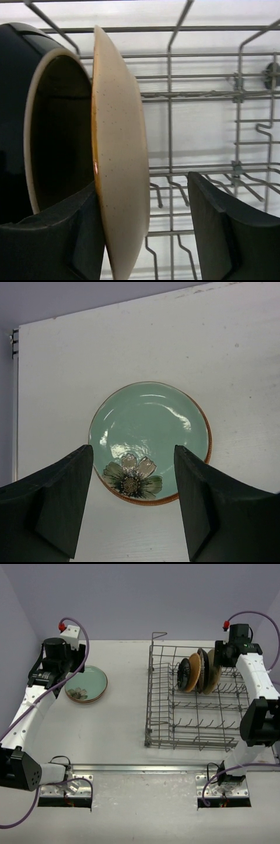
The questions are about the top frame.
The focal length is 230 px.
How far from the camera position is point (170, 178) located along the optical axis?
0.329m

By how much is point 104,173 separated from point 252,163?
29.2cm

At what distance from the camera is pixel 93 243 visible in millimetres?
101

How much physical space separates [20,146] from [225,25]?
0.288 meters

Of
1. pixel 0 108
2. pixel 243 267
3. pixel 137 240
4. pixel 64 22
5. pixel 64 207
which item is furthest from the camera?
pixel 64 22

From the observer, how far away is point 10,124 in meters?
0.110

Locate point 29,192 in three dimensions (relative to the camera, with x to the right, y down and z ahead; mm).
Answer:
(-54, 25, 113)

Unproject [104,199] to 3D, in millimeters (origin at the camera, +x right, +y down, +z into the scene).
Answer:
(-16, 27, 106)

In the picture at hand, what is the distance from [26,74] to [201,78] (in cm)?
25.1

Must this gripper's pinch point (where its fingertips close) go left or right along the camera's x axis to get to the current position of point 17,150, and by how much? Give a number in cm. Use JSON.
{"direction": "left", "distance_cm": 6.4}

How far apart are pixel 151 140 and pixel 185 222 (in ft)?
0.443

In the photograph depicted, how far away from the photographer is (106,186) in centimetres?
10.7

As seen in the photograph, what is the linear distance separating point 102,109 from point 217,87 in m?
0.253

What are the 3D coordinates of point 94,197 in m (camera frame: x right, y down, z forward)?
(-0.021, 0.026, 0.106)

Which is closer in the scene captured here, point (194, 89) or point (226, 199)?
point (226, 199)

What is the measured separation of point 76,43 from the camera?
304 millimetres

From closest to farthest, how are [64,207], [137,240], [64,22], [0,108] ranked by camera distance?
[64,207]
[0,108]
[137,240]
[64,22]

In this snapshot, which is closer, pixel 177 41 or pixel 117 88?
pixel 117 88

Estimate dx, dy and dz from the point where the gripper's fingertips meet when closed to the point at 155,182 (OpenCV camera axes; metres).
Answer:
(0.016, 0.038, 0.182)

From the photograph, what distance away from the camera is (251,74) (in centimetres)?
30.5

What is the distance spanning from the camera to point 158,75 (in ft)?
1.031

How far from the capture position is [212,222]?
9.0 cm

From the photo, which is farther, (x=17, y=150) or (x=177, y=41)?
(x=177, y=41)

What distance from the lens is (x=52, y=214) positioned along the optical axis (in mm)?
83

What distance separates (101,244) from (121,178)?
0.035 metres

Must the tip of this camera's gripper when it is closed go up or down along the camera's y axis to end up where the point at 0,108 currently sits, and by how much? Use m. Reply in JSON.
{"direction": "up", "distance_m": 0.039}

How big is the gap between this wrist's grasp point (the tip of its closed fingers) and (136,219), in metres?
0.028
